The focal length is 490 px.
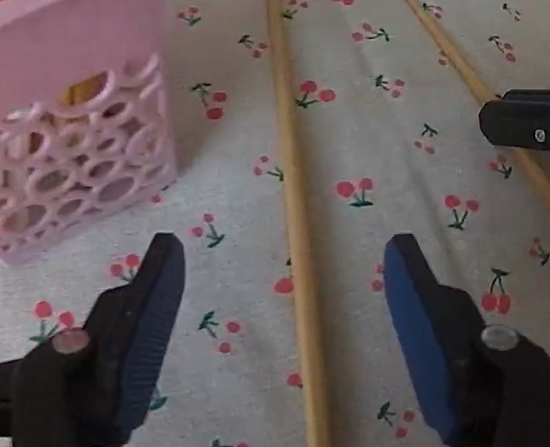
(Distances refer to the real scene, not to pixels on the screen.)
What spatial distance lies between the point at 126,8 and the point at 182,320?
9.8cm

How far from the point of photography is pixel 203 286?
15.6 centimetres

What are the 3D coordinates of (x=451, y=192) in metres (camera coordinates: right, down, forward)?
(0.068, -0.010, 0.180)

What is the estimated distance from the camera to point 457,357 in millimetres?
77

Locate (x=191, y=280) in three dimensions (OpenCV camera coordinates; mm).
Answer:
(-27, 19, 156)

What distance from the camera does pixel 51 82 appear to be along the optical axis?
0.090 m

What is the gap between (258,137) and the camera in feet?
0.586

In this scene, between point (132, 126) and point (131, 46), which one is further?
point (132, 126)

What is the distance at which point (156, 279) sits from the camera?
0.102 m

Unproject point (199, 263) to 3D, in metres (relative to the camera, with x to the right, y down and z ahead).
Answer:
(-0.024, 0.013, 0.159)

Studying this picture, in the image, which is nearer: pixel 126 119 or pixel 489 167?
pixel 126 119

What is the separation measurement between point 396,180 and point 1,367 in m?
0.145

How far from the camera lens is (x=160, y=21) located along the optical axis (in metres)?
0.094

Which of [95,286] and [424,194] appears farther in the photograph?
[424,194]

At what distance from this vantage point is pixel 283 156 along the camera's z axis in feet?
0.577

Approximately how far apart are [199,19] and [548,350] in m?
0.197

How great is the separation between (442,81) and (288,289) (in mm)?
116

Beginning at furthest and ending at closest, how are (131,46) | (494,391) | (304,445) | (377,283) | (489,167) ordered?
(489,167) > (377,283) > (304,445) > (131,46) > (494,391)

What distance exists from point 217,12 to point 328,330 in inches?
5.51

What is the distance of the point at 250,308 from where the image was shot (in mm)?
155

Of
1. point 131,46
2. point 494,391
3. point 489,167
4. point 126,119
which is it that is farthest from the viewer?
point 489,167

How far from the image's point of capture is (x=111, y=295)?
0.096 m

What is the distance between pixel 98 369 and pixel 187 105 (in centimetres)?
12.3
